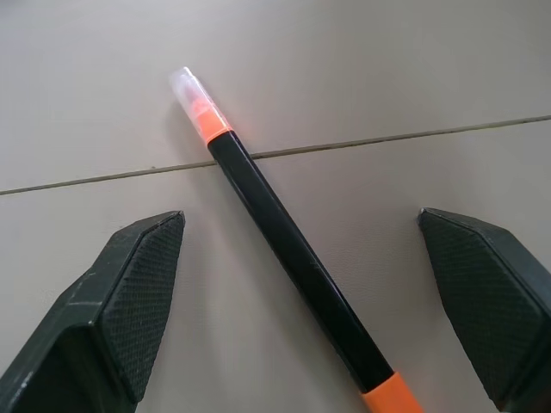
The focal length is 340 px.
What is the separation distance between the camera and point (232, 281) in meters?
0.10

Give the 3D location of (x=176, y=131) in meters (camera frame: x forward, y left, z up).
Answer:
(0.117, 0.034, 0.027)

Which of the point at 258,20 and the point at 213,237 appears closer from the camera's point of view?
the point at 213,237

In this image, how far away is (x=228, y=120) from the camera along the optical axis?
4.59 inches

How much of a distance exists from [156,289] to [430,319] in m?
0.07

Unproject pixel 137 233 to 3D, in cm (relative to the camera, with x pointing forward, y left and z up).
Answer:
(7.5, 3.1, -0.6)

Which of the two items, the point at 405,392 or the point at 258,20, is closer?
the point at 405,392

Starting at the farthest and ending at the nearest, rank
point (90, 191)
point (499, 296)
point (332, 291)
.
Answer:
point (90, 191) > point (332, 291) > point (499, 296)

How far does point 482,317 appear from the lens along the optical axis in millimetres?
70

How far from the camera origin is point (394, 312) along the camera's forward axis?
9.8 cm

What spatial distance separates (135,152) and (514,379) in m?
0.12

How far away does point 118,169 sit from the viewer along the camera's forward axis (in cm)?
11.4

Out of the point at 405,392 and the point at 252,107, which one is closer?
the point at 405,392

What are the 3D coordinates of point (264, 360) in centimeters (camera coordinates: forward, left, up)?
(9.5, 0.3, -4.3)

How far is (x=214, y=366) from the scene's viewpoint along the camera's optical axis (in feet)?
0.31

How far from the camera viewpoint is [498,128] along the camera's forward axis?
0.368 feet

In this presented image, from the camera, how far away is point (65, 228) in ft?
0.36

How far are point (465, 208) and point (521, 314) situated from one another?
5.2 cm

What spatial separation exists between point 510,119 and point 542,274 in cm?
7.4

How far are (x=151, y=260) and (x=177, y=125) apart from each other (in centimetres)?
6.0

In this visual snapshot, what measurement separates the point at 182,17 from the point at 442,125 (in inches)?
4.22

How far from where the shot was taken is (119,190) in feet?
0.37

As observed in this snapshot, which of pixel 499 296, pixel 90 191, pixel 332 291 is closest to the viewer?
pixel 499 296
